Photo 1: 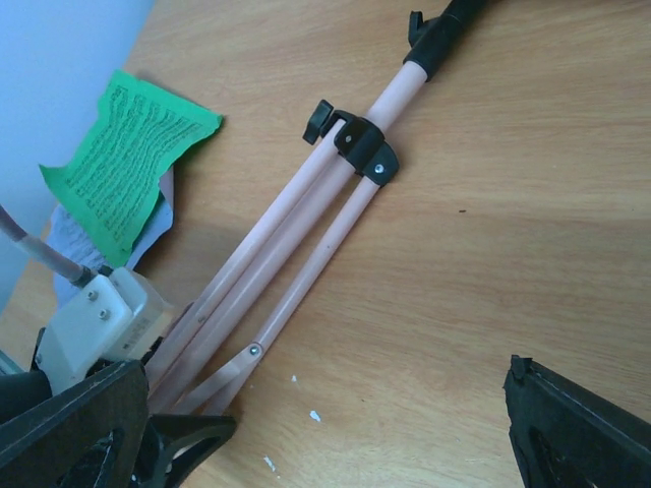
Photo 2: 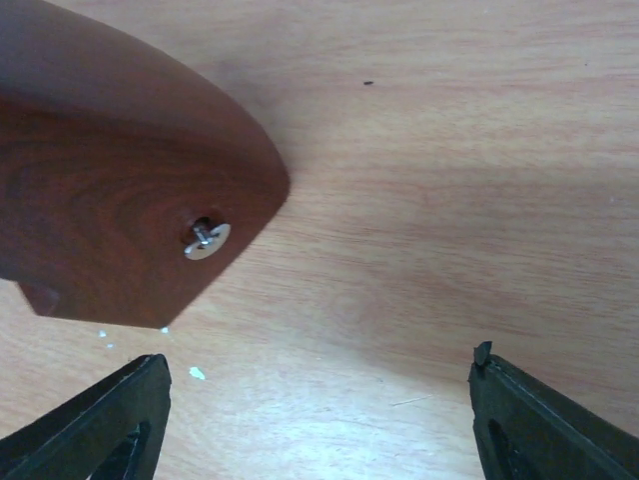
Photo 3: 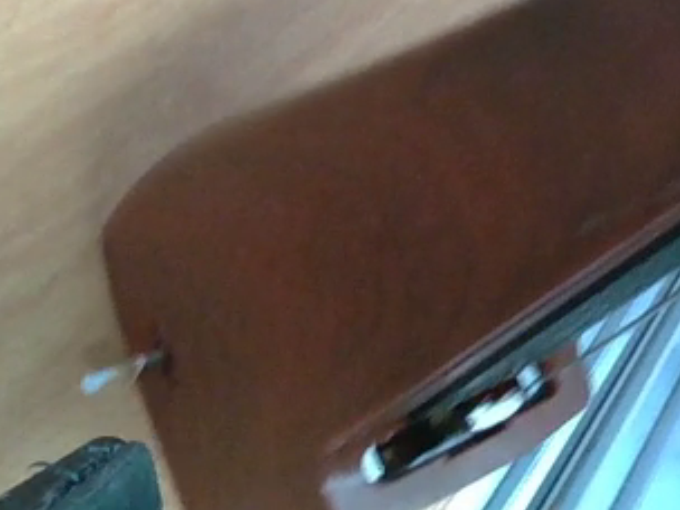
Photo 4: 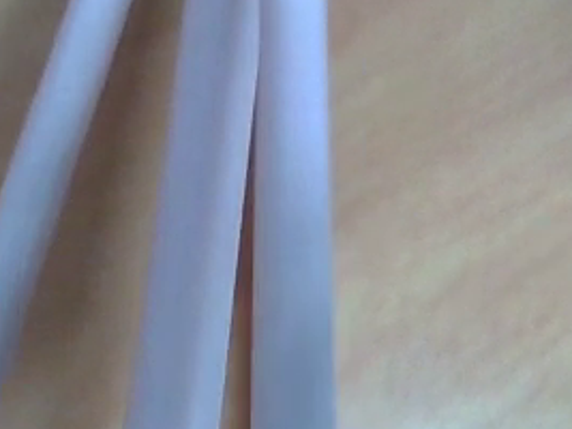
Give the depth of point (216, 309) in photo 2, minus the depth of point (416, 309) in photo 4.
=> -40 millimetres
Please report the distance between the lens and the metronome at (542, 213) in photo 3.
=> 124 millimetres
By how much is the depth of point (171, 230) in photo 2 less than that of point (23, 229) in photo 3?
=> 92 millimetres
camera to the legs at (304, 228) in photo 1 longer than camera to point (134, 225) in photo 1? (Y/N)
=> N
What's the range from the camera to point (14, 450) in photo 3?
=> 220 millimetres
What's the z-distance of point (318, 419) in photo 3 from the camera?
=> 174 millimetres
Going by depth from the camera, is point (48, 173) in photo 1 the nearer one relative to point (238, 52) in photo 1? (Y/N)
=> N
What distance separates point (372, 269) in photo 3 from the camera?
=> 154 millimetres
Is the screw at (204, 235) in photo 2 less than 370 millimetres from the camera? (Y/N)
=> Y
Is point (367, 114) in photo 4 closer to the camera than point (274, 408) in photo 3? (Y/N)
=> N
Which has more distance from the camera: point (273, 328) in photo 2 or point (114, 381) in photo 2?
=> point (273, 328) in photo 2
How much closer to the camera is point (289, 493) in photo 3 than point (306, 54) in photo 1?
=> 214 millimetres
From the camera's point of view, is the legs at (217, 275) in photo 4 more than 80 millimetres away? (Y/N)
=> Y
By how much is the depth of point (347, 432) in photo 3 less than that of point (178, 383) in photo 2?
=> 27 millimetres
